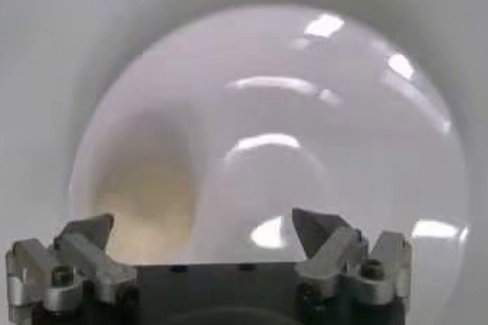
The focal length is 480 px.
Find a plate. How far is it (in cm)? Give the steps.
Pixel: (305, 120)
Edge pixels: (95, 114), (466, 175)
Apparent size = sqrt((466 - 95)^2 + (175 - 114)^2) = 376 px
True size ≈ 29.6 cm
Depth = focal length * true size / apparent size = 480 * 29.6 / 376 = 37.8 cm
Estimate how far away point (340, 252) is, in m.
0.17
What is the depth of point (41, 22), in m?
0.38
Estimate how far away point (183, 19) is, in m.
0.38
